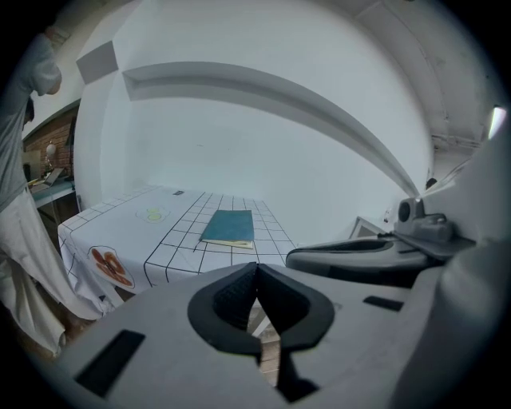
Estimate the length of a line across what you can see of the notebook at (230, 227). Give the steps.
Actual size ≈ 14.6 cm
Opposite edges: (208, 224), (253, 230)
Apparent size = √((253 - 208)² + (230 - 224)²) = 45 px
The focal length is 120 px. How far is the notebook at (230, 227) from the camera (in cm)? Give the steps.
Distance from the camera = focal length × actual size / apparent size = 120 × 14.6 / 45 = 38.9 cm
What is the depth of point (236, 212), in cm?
48.2
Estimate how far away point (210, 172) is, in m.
0.704
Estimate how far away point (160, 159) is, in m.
0.614
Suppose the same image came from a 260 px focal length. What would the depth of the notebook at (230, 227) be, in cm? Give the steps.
Distance from the camera = focal length × actual size / apparent size = 260 × 14.6 / 45 = 84.4 cm
